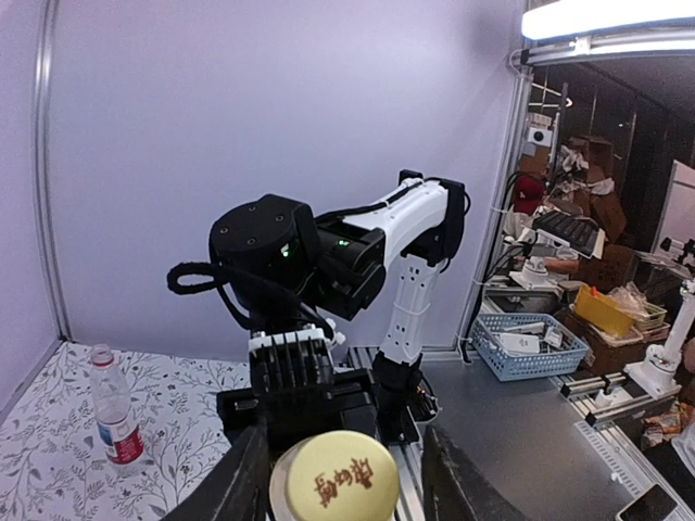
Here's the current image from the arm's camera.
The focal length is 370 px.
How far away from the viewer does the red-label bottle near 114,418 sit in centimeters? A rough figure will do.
roughly 40 cm
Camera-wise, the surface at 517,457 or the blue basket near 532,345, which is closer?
the surface at 517,457
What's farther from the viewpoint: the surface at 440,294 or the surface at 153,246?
the surface at 440,294
